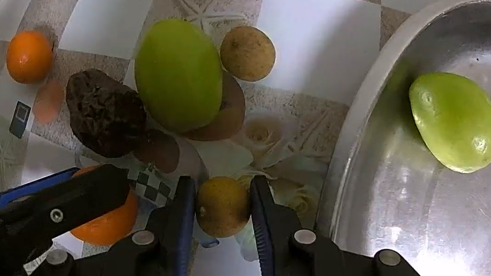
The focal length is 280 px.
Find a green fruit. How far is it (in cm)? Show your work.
Pixel: (178, 75)
Opposite edges: (166, 19), (190, 130)
Apparent size = sqrt((190 - 166)**2 + (130 - 19)**2) = 114 px
True size ~ 4.9 cm
Distance = focal length * true size / apparent size = 280 * 4.9 / 114 = 12.0 cm
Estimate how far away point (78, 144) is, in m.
0.153
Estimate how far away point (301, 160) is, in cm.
12.6
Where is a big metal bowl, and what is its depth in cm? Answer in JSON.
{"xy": [449, 216], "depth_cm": 10.2}
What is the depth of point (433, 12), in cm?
9.3
